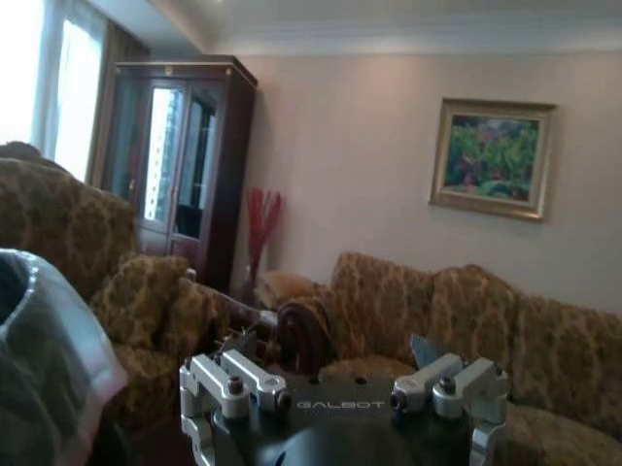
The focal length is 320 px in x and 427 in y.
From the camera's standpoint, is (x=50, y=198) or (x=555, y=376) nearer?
(x=50, y=198)

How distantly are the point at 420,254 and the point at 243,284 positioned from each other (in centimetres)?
158.3

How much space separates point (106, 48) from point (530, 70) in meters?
4.212

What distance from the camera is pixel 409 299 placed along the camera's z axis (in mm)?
2310

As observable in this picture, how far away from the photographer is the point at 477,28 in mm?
2573

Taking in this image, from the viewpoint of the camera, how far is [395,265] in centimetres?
242.7

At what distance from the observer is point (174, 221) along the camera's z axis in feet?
10.096

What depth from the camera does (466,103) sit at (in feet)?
8.352

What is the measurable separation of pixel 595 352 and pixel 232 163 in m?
2.962

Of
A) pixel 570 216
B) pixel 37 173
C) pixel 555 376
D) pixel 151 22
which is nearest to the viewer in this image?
pixel 37 173

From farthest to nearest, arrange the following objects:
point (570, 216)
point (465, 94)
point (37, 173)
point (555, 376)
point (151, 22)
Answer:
point (151, 22)
point (465, 94)
point (570, 216)
point (555, 376)
point (37, 173)

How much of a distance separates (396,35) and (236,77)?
149.4 centimetres

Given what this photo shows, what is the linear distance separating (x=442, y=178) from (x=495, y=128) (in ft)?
1.546

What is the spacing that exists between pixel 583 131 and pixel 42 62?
4753 mm

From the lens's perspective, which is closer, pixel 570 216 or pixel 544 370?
pixel 544 370

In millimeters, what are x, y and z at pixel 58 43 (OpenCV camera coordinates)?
(-2607, -1494, 3194)

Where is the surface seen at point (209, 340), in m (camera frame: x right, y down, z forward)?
(-0.534, 0.386, 1.600)

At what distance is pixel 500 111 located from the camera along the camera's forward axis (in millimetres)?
2452

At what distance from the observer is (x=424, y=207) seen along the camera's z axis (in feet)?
8.637

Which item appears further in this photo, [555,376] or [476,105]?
[476,105]

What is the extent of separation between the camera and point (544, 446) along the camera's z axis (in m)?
1.459

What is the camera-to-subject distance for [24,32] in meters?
2.978

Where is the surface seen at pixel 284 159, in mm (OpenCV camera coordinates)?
(-303, -590, 3147)
